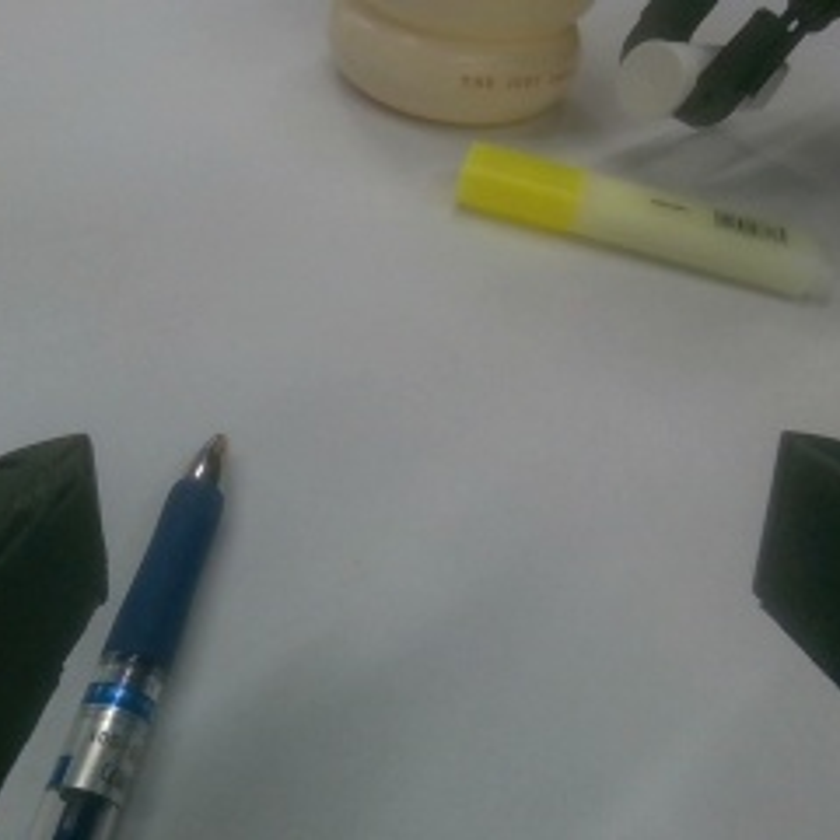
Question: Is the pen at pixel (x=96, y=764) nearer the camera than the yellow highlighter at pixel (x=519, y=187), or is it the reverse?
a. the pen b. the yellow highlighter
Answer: a.

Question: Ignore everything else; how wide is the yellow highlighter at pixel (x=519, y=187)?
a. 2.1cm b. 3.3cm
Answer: a.

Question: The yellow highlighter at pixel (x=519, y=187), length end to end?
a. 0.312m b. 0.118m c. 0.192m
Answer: b.

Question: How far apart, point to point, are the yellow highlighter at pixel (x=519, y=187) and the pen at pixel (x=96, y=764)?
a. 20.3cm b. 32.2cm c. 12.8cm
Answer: a.

